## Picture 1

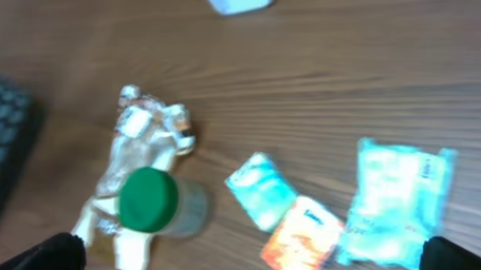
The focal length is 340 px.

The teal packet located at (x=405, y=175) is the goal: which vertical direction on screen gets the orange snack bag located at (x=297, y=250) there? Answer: up
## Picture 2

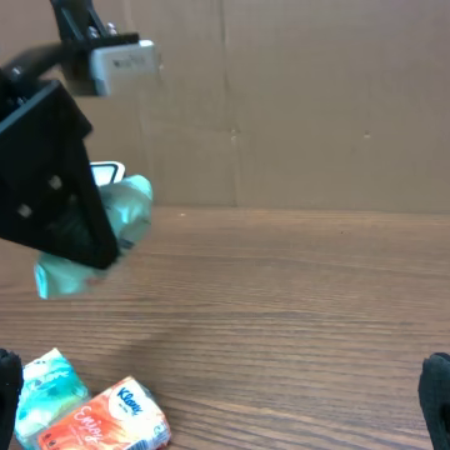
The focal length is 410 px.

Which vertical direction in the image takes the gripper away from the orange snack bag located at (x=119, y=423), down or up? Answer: up
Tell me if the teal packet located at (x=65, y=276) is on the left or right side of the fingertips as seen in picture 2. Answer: left
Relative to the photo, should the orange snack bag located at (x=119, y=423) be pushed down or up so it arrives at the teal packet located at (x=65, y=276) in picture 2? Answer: up
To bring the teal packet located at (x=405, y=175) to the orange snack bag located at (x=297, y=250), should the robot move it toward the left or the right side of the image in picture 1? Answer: left
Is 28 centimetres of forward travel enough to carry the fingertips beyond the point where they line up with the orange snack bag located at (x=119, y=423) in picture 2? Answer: Yes
